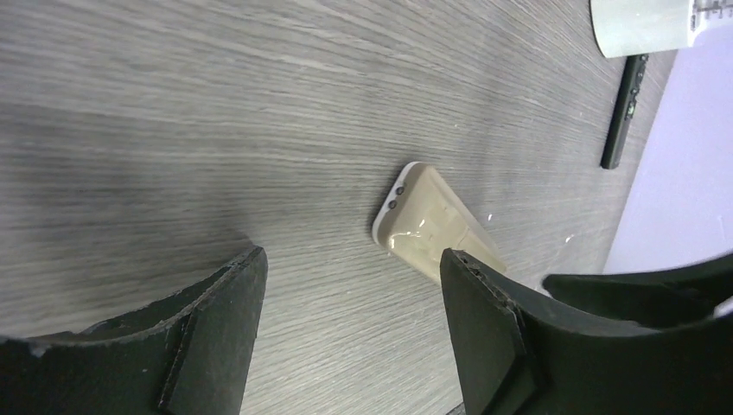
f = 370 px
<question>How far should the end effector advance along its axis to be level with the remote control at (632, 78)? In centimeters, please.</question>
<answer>The remote control at (632, 78): 30.3 cm.</answer>
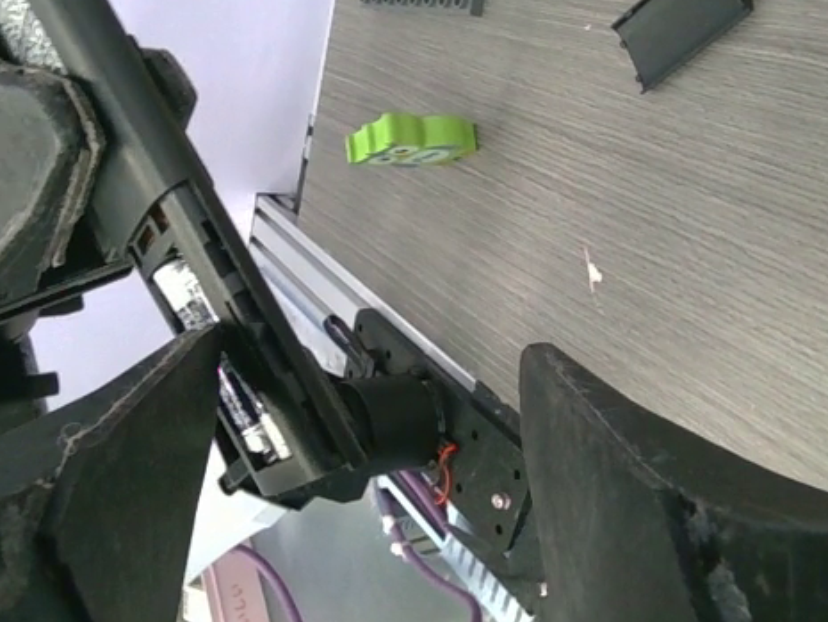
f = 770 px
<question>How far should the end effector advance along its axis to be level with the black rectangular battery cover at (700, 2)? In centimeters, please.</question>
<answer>The black rectangular battery cover at (700, 2): 22.1 cm.</answer>
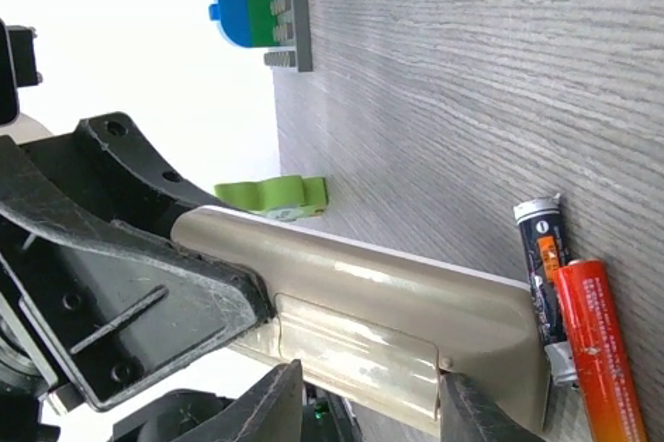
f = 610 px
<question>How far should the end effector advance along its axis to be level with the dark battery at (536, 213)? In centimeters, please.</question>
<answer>The dark battery at (536, 213): 2.2 cm.</answer>
